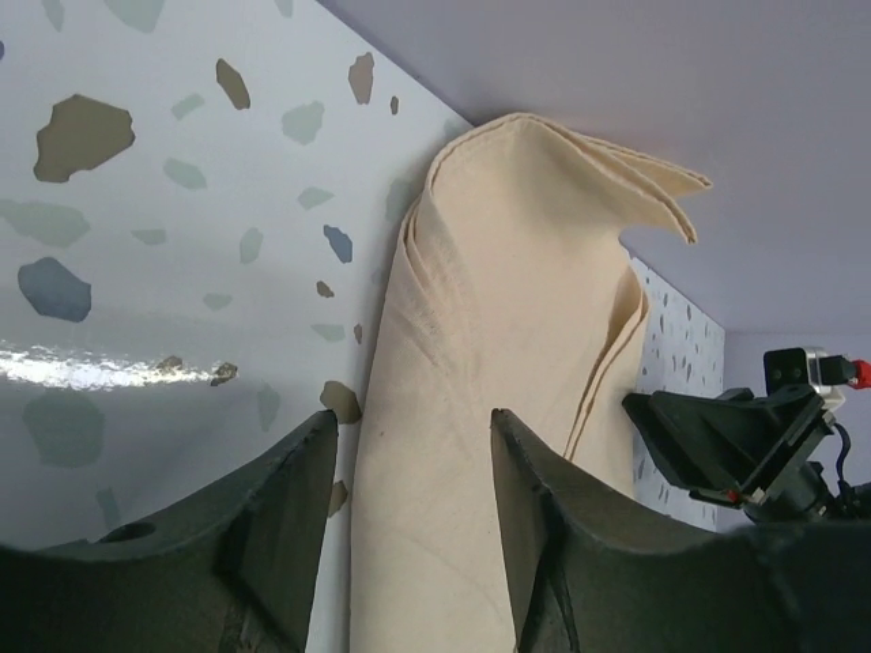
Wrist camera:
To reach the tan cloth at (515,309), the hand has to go right.
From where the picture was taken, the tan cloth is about 0.276 metres away.
